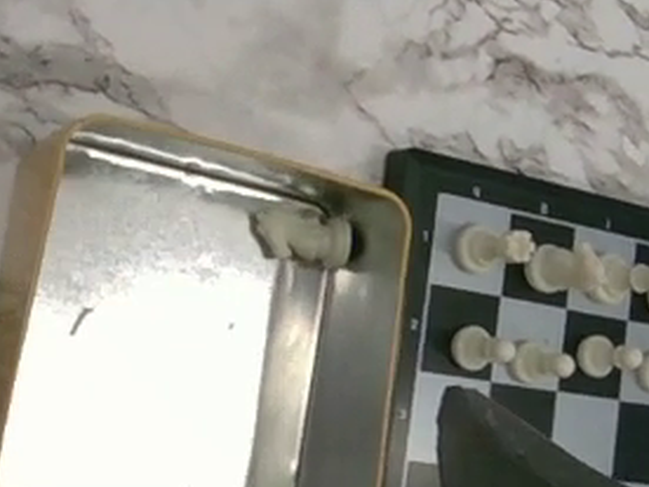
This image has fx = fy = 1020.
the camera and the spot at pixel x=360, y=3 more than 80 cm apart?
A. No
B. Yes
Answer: A
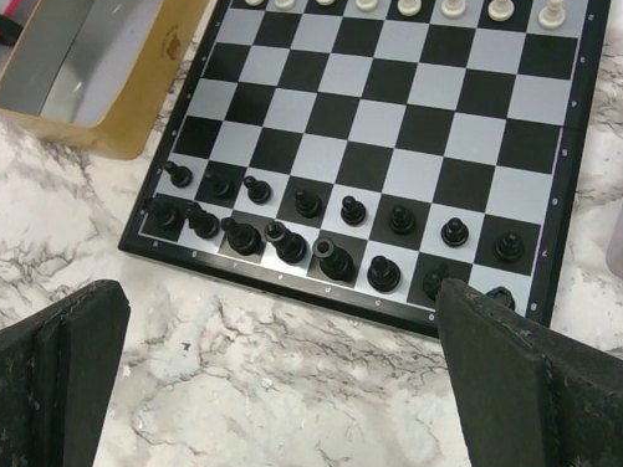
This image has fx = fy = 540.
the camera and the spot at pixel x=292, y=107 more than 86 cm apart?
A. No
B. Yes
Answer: A
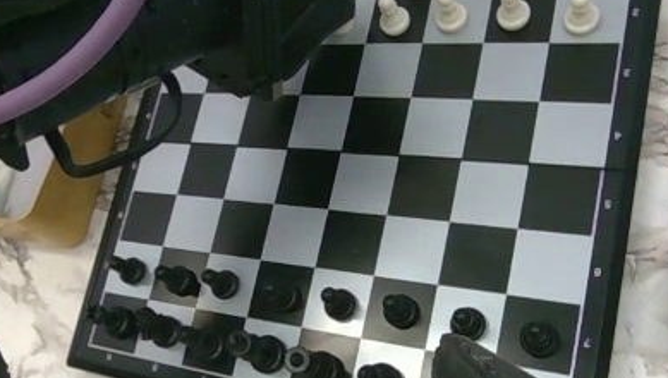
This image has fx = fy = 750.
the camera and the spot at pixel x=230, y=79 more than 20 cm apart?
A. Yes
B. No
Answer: A
